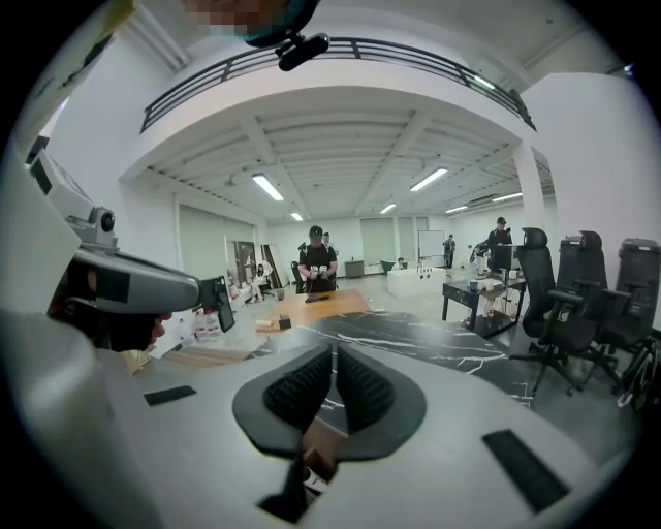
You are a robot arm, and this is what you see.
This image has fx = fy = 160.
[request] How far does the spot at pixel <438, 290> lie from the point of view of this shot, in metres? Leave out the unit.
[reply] 3.94
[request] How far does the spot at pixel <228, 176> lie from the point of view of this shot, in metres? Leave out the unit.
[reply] 2.46
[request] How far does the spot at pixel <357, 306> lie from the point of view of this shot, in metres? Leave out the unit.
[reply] 1.59
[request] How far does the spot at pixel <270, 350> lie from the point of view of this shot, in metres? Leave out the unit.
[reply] 0.48
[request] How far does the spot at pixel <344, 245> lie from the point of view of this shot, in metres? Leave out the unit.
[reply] 5.12
